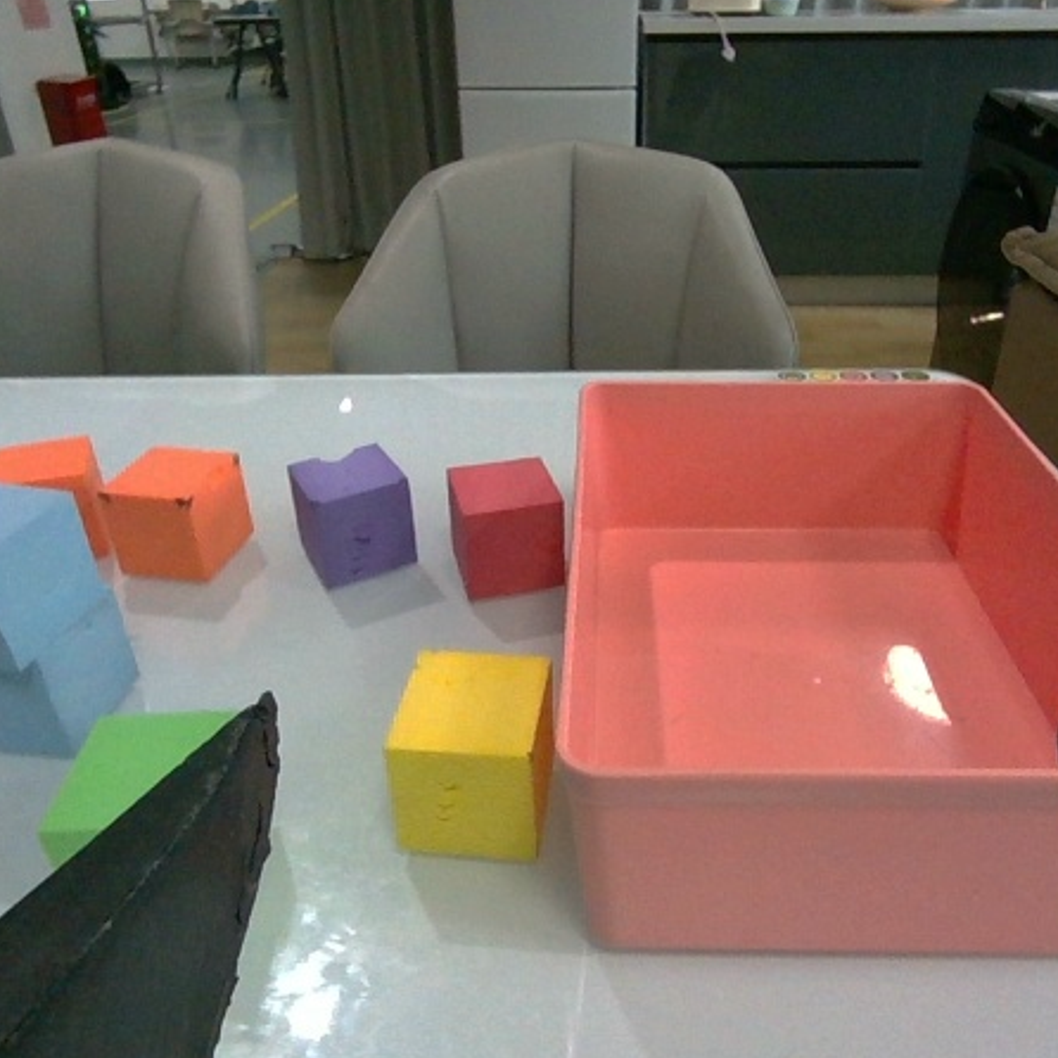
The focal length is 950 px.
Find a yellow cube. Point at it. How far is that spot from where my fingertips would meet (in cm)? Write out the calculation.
Where the fingertips would meet: at (628, 717), depth ≈ 10.0 cm
Yellow cube: at (470, 736), depth ≈ 37.9 cm
Ahead = object depth − fingertip depth = 37.9 − 10.0 = 27.9 cm
Right of the fingertips ≈ -4.1 cm
Down from the fingertips ≈ 7.0 cm
Total distance = √(ahead² + right² + down²) = √(27.9² + (-4.1)² + 7.0²) = 29.1 cm
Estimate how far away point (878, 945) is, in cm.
35.6
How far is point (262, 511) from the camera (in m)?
0.664
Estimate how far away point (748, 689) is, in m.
0.495
